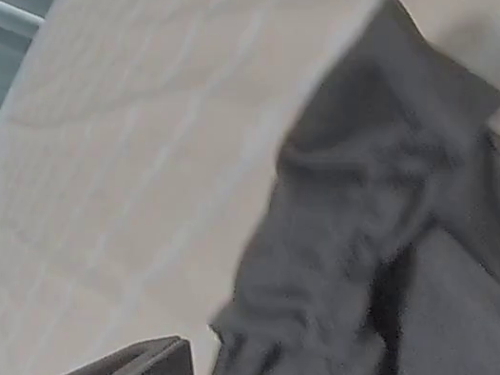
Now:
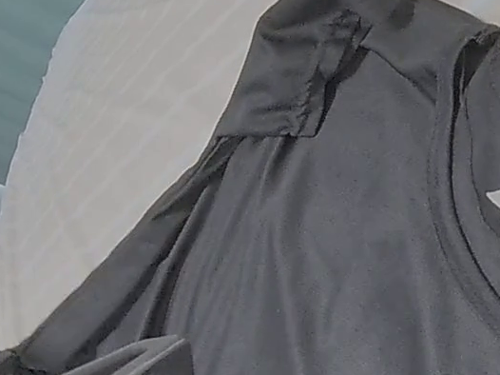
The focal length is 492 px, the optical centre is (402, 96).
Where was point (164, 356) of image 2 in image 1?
on the gripper
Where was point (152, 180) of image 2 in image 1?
out of view
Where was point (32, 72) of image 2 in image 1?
out of view
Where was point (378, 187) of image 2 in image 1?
out of view
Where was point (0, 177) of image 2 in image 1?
out of view
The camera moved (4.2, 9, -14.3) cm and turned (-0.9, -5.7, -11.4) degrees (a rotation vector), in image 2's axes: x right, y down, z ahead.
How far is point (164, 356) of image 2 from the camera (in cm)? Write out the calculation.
Match in image 1: it moves with the camera, so can't triangulate
Depth by eye ≈ 8.1 cm
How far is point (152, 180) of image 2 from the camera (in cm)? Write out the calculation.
Match in image 1: out of view, so can't triangulate
Depth by eye ≈ 44.7 cm
